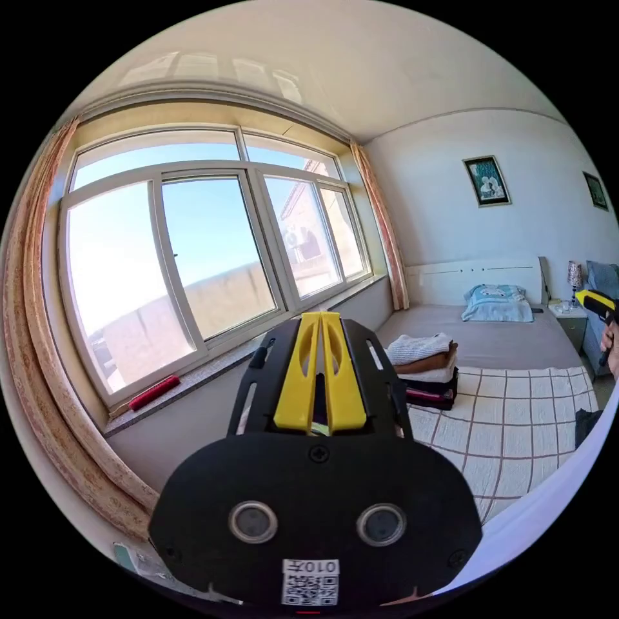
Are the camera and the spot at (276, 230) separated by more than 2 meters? no
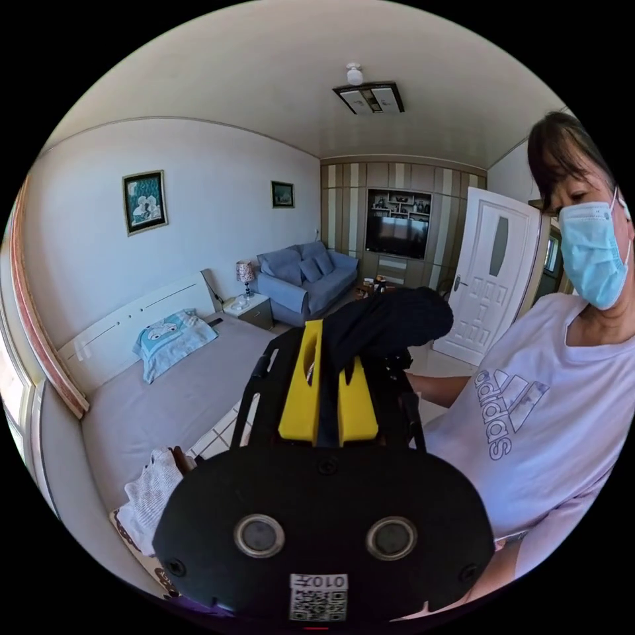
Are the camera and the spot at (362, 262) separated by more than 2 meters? yes
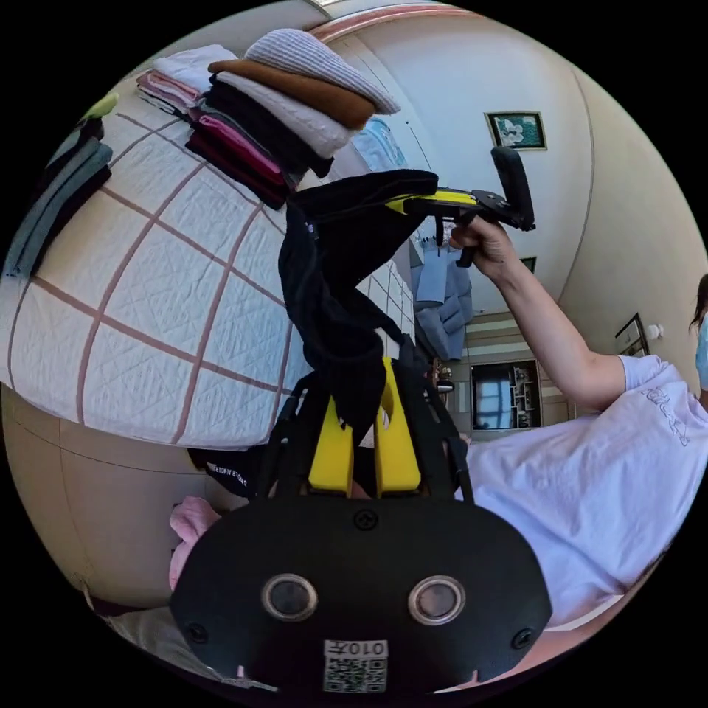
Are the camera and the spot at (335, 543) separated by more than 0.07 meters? no
